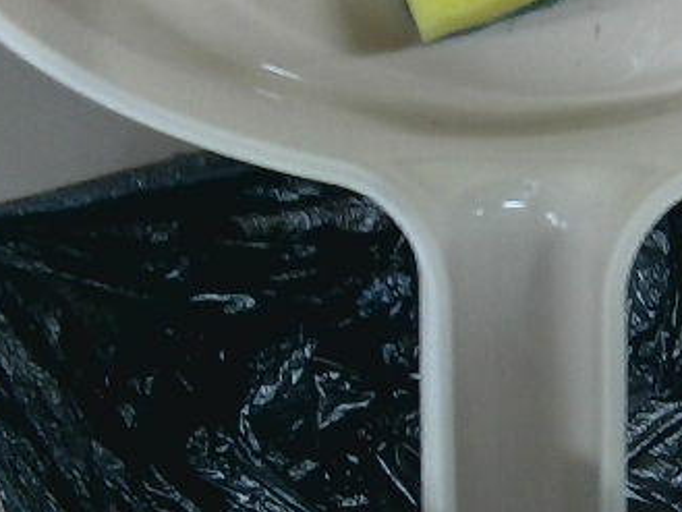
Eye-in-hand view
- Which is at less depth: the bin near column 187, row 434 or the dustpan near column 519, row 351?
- It's the dustpan.
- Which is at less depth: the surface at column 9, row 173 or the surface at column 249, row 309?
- It's the surface at column 249, row 309.
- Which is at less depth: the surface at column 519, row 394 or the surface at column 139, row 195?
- It's the surface at column 519, row 394.
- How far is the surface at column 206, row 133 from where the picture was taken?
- 15.2cm or so.
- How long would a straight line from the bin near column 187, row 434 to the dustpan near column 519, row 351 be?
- It's about 25.4cm.
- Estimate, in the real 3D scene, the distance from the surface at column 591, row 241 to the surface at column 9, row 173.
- Somewhere around 36.3cm.
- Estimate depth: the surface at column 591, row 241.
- Estimated at 14.2cm.
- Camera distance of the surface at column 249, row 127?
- Roughly 15.8cm from the viewpoint.
